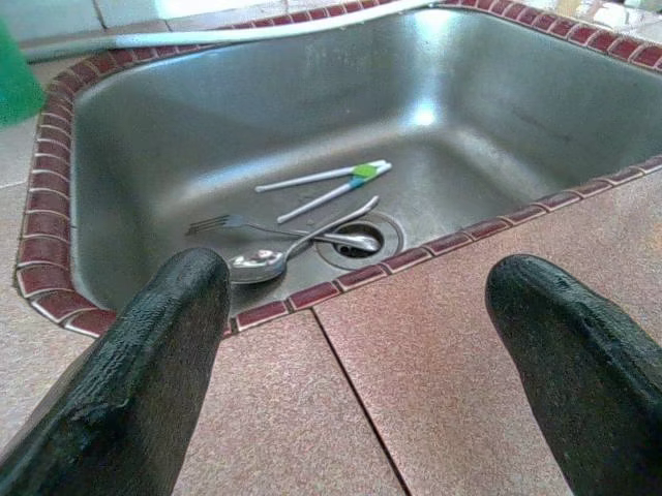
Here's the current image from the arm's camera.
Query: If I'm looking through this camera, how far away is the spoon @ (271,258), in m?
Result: approx. 0.373 m
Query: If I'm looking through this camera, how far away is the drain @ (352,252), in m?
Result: approx. 0.396 m
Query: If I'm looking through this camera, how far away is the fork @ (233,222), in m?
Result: approx. 0.415 m
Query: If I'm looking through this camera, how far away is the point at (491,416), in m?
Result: approx. 0.115 m
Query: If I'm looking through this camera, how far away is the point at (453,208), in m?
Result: approx. 0.426 m
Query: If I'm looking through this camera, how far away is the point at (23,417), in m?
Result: approx. 0.122 m
